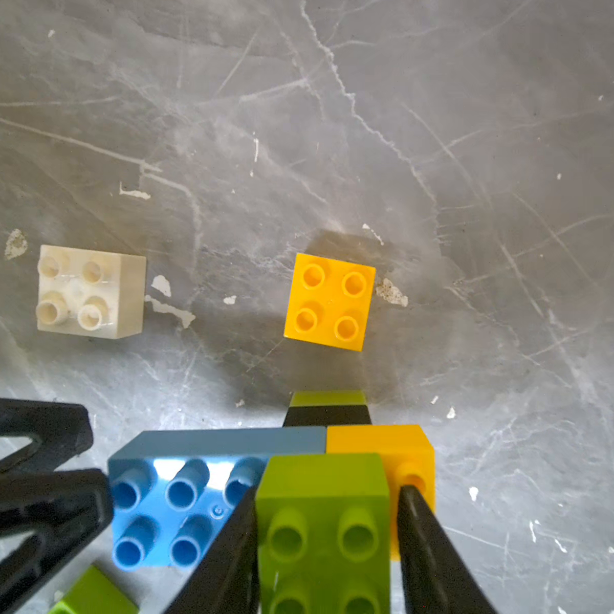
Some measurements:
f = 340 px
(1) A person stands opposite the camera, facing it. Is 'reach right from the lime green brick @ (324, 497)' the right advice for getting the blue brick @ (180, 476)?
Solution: Yes
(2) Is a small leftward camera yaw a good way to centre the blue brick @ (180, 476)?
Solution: Yes
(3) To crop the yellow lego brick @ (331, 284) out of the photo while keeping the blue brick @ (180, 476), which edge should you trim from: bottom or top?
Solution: Top
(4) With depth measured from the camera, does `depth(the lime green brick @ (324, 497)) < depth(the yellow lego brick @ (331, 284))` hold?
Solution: Yes
